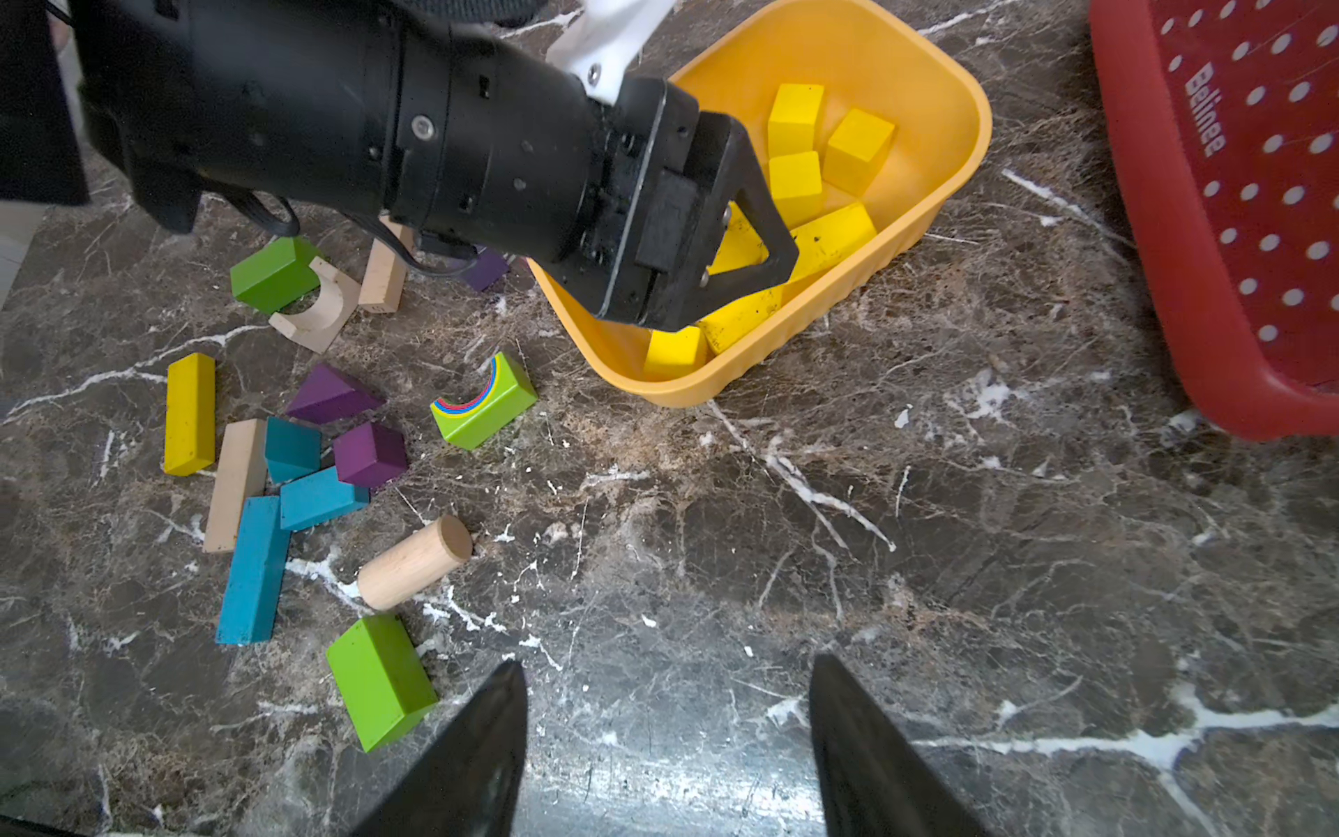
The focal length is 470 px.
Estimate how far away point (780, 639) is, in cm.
25.2
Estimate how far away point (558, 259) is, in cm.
16.6
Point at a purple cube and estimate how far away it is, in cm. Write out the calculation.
Pixel: (369, 448)
Edge pixels: (365, 423), (375, 487)
Span in the image = √((375 - 365)² + (487 - 423)²) = 65 px
Physical span ≈ 4.1 cm
Distance = focal length · physical span / span in the image = 470 · 4.1 / 65 = 29.6 cm
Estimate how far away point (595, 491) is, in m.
0.297
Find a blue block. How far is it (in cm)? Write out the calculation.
Pixel: (262, 542)
Edge pixels: (231, 567), (281, 577)
Span in the image = √((281 - 231)² + (577 - 567)²) = 51 px
Physical span ≈ 3.4 cm
Distance = focal length · physical span / span in the image = 470 · 3.4 / 51 = 31.3 cm
